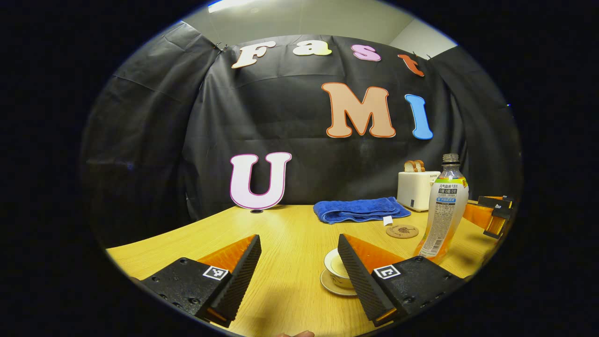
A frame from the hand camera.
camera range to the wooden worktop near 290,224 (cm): 42.1
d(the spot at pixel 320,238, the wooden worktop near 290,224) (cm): 12.4
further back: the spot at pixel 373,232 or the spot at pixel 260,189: spot at pixel 260,189
